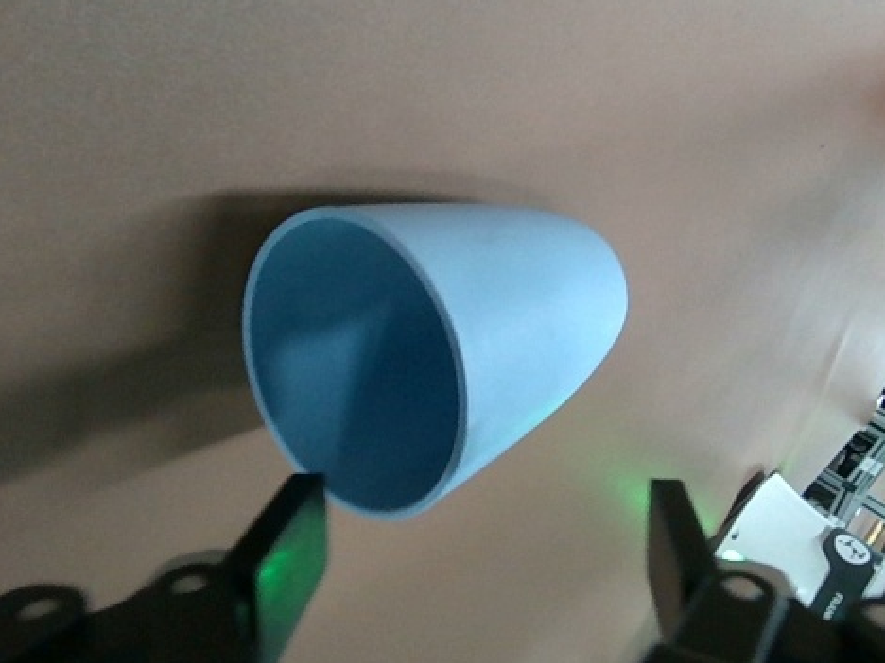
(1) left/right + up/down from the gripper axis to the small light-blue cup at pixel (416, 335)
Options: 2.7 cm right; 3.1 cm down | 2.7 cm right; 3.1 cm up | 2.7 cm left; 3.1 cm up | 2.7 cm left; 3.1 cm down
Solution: 2.7 cm left; 3.1 cm up
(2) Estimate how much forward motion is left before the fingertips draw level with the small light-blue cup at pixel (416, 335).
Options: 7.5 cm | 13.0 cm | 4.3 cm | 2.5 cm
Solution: 7.5 cm
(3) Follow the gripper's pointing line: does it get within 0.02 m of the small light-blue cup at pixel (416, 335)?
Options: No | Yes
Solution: No
